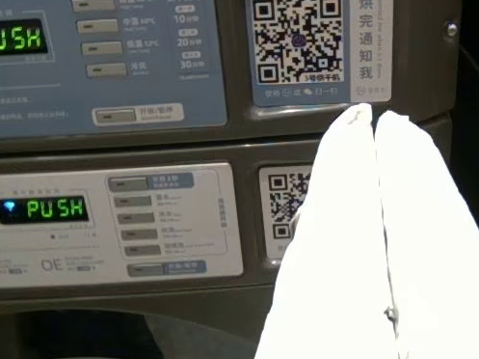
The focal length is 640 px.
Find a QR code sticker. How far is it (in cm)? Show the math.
Position in the image: (296, 20)
Endpoints: (254, 41), (343, 39)
Size in the image = sqrt((343 - 254)^2 + (41 - 39)^2) = 89 px
Real size: about 6.2 cm
Distance = focal length * real size / size in the image = 640 * 6.2 / 89 = 44.6 cm
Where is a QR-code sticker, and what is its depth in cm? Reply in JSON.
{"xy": [282, 179], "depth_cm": 49.0}
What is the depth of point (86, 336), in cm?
56.9
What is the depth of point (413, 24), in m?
0.446
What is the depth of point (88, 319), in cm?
55.8
